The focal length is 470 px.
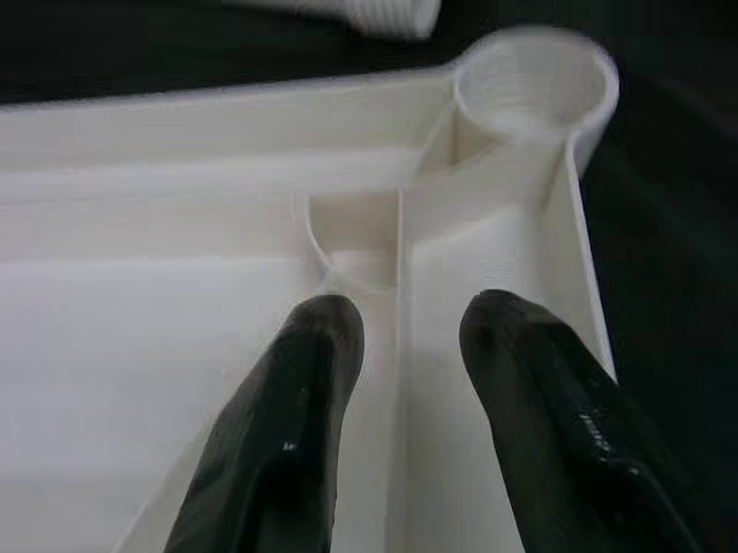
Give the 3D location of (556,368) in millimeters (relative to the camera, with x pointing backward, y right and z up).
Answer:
(-66, 25, -13)

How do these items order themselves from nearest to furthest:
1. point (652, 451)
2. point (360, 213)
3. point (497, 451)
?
point (652, 451) → point (497, 451) → point (360, 213)

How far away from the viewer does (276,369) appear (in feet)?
0.222

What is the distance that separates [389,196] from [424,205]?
0.040ft

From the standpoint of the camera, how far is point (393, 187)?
15.7 centimetres

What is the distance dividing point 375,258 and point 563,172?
0.063 meters

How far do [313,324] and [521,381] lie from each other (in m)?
0.034

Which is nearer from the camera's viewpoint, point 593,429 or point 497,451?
point 593,429

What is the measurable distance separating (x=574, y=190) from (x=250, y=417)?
0.380 ft

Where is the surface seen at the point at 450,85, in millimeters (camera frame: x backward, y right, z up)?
(-150, 24, 61)

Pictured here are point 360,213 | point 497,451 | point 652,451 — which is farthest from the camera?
point 360,213

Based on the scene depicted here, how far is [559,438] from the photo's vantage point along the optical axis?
0.059 metres

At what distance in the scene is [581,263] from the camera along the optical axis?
133 mm

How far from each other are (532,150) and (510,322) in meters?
0.081

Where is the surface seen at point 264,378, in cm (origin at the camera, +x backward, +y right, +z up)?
(-6.6, -1.6, -1.5)

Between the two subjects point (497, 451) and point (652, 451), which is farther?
point (497, 451)

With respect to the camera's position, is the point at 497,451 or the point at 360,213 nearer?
the point at 497,451

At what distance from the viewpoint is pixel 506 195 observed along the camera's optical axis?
0.504 ft

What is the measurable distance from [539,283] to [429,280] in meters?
0.033

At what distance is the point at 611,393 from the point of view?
0.063 meters

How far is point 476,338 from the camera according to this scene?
0.290 ft

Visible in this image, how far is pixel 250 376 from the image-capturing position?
0.228ft

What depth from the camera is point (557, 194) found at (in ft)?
0.475
